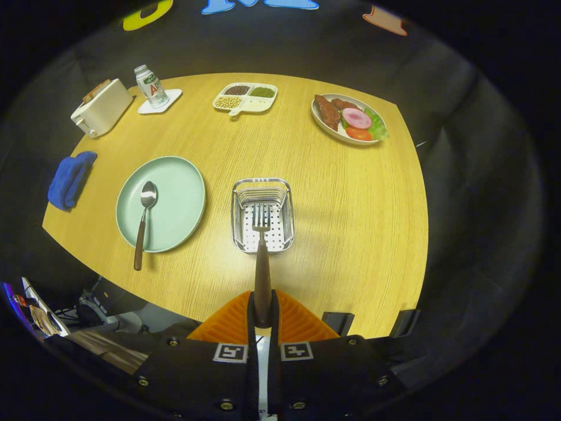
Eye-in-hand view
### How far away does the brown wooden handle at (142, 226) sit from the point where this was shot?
The depth is 27.8cm.

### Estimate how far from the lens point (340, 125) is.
Roughly 40.5cm.

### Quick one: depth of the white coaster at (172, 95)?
Roughly 44.3cm from the viewpoint.

